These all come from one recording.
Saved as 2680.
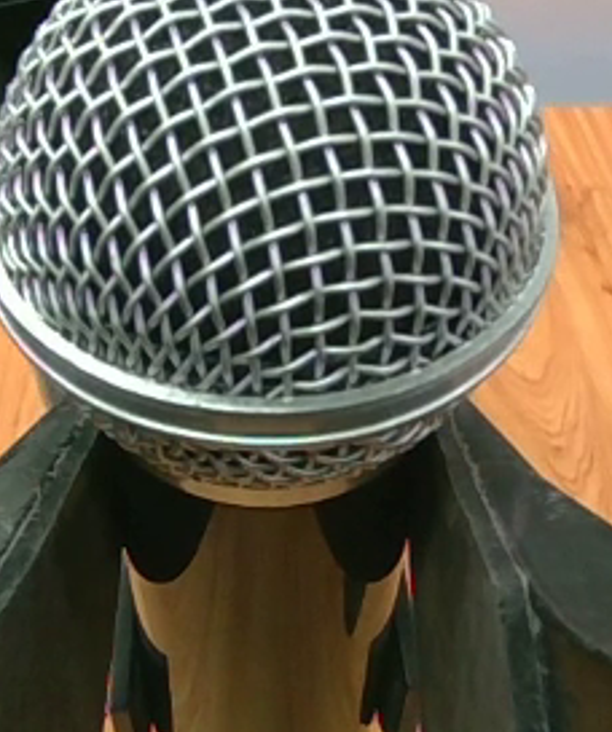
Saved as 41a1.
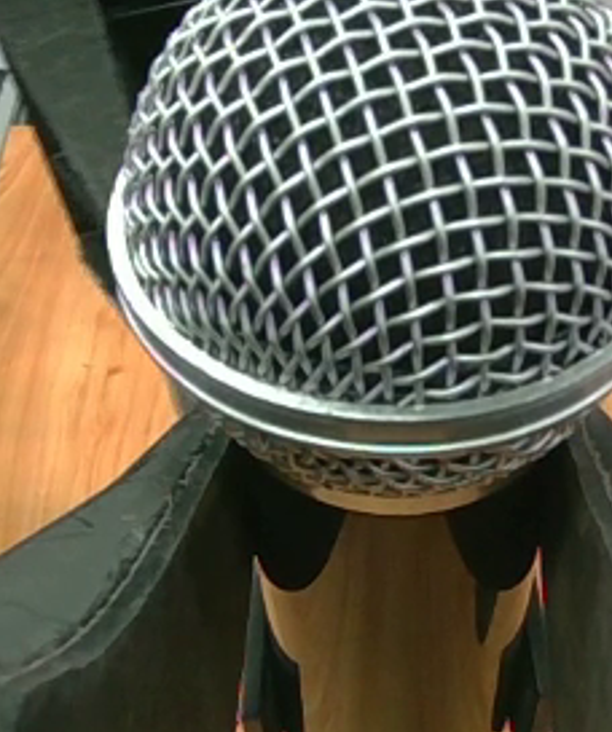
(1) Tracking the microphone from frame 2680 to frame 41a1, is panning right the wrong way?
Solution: no
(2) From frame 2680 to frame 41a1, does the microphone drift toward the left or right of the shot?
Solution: right
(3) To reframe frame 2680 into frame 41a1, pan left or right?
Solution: left
